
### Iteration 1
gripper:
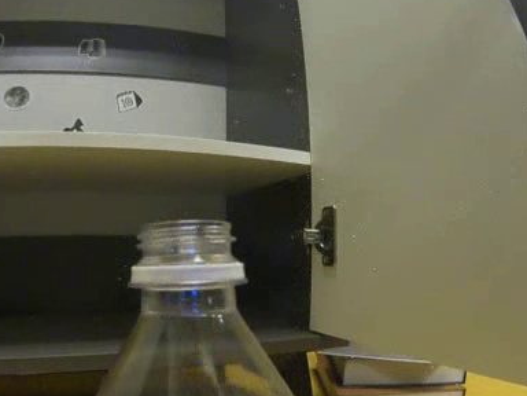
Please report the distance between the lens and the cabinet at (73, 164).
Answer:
Approx. 39.4 cm.
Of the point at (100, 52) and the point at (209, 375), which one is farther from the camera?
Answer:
The point at (100, 52).

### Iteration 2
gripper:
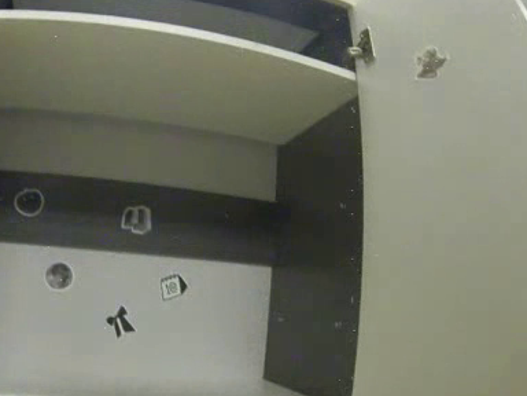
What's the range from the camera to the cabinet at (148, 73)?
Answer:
Approx. 51.7 cm.
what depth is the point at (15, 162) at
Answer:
Approx. 55.8 cm.
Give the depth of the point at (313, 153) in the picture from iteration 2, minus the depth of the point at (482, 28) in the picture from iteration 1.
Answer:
36.3 cm.
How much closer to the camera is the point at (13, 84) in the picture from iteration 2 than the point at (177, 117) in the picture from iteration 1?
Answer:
17.0 cm.
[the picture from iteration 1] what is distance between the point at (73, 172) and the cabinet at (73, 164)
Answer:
Approx. 4.3 cm.
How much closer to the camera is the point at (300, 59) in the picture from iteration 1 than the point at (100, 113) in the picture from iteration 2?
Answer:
11.7 cm.
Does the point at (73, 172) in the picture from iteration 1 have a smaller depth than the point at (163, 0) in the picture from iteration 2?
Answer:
Yes.
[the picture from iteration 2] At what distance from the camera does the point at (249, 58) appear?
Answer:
Approx. 49.0 cm.
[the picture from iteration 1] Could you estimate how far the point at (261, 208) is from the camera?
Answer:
Approx. 54.5 cm.
